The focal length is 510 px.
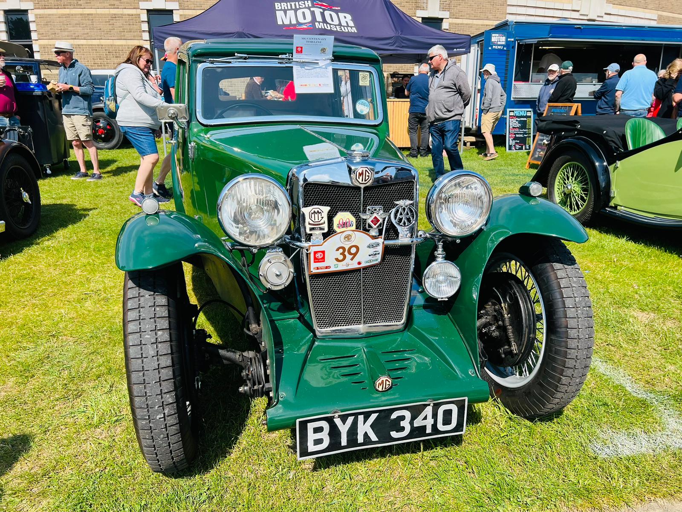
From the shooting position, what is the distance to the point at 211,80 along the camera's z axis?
3221mm

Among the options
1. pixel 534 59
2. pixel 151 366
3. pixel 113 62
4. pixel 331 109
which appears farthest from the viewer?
pixel 113 62

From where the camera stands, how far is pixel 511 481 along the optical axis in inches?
87.3

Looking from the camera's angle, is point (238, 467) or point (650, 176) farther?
point (650, 176)

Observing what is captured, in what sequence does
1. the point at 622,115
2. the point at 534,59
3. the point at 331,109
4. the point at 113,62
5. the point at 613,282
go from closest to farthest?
the point at 331,109, the point at 613,282, the point at 622,115, the point at 534,59, the point at 113,62

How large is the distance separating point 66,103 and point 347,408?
770 centimetres

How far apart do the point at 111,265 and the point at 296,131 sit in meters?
2.72

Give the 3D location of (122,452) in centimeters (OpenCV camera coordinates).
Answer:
(-103, 93, 239)

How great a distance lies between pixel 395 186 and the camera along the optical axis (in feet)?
7.70

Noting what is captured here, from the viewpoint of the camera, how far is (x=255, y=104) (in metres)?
3.22

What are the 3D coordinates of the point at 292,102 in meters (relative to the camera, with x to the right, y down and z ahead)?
(-0.32, -0.99, 3.27)

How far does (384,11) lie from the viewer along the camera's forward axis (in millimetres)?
11070

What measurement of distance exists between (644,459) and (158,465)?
219 cm

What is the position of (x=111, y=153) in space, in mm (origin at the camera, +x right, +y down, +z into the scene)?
(-5086, -2276, 11227)

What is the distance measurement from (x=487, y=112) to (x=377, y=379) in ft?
33.2

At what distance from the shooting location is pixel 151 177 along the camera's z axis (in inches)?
241

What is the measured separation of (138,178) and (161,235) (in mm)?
4329

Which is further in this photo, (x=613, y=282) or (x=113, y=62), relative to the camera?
(x=113, y=62)

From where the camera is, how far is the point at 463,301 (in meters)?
2.49

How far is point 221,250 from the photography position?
7.25ft

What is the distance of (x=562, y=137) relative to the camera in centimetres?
612

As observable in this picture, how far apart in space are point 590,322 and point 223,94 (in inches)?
98.5

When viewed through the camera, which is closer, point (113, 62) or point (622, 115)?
point (622, 115)
